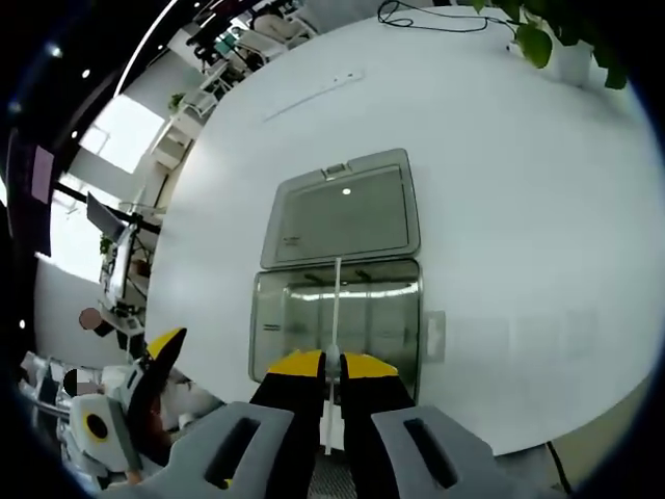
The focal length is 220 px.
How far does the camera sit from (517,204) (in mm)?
156

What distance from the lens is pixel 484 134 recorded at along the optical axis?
0.188 m

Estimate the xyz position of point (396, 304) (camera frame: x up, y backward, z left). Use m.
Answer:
(-0.046, -0.193, -0.058)

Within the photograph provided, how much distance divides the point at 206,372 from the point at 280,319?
21.2 cm

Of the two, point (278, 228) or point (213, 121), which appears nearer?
point (278, 228)

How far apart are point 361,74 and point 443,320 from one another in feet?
1.495

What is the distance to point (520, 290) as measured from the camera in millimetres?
140

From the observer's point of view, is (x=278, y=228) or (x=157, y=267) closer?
(x=278, y=228)

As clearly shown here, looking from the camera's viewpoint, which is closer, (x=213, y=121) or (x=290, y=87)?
(x=290, y=87)

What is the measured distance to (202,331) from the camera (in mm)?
326

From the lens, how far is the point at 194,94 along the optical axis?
2.118 metres

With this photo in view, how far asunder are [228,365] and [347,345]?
0.203 metres

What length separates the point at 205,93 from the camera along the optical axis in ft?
7.088

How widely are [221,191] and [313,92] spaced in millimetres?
298

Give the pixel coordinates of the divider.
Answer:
(338,296)

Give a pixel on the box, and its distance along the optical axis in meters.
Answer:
(285, 334), 0.240 meters

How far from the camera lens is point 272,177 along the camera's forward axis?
0.340m

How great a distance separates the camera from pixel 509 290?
145 millimetres

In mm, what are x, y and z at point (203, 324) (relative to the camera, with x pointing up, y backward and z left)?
(-126, -328, 231)
